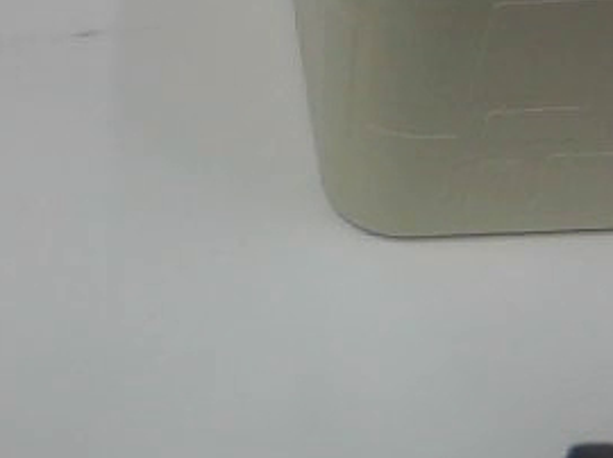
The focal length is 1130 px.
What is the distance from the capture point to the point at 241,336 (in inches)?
16.94

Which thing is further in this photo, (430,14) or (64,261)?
(64,261)

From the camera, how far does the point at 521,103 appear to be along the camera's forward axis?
40.0 cm

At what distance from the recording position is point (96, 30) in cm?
54.7

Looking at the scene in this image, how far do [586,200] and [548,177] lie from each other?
0.023 meters

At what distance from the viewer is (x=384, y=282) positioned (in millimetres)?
452

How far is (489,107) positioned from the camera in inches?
15.78

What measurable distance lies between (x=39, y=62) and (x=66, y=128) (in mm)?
48

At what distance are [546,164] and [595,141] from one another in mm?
19

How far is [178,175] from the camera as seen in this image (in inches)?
19.10

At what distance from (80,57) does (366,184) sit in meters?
0.172

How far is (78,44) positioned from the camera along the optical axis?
54.0cm

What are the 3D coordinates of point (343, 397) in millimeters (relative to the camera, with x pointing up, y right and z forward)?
(-62, 13, 415)

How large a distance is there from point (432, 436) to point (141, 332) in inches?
4.50

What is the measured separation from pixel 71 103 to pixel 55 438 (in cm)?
17.7

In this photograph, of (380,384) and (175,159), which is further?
(175,159)

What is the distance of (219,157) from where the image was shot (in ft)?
1.623

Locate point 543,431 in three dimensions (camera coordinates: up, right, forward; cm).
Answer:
(-7.2, 8.3, 41.1)

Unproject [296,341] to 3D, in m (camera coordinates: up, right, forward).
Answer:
(-0.043, -0.004, 0.431)

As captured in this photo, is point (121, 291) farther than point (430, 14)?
Yes

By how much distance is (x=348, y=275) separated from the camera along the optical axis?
1.487ft
